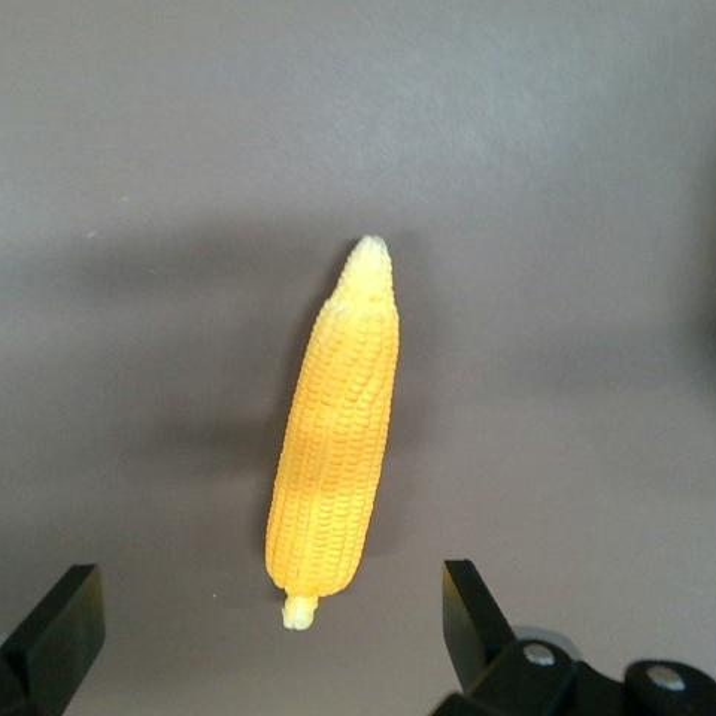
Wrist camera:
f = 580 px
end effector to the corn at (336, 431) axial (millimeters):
101
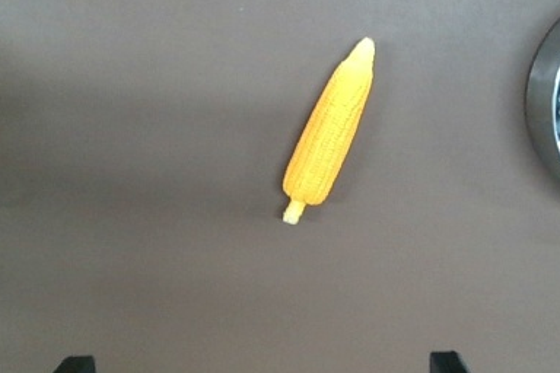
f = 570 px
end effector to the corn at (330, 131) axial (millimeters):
412
